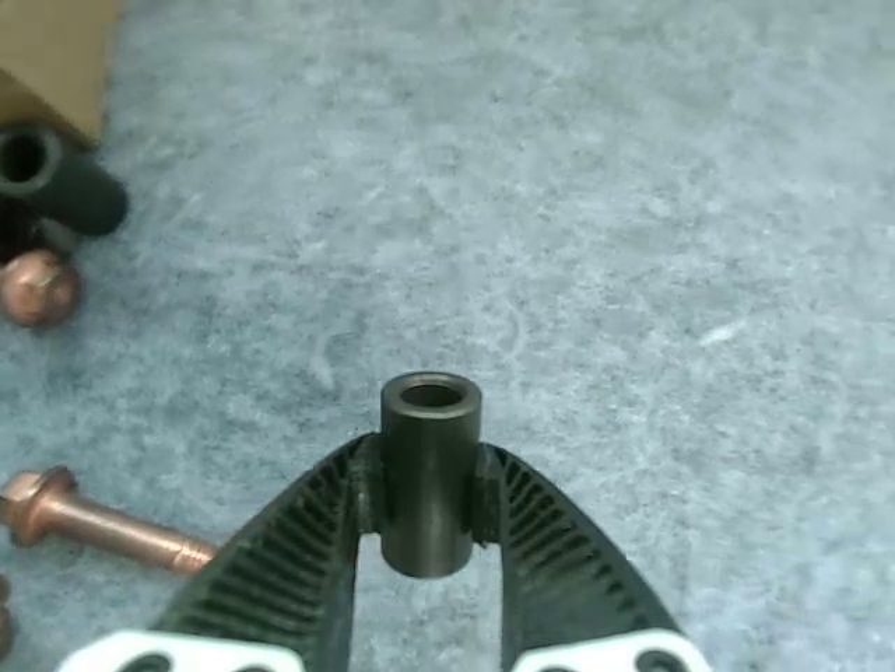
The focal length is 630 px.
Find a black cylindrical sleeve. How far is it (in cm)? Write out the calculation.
Pixel: (431, 420)
Edges: (427, 577), (432, 373)
Size in pixels = √((432 - 427)² + (577 - 373)²) = 204 px
Real size ≈ 3.8 cm
Depth = focal length · real size / size in pixels = 630 · 3.8 / 204 = 11.7 cm
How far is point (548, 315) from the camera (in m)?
0.17
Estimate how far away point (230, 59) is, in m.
0.18
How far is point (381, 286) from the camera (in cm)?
17.2
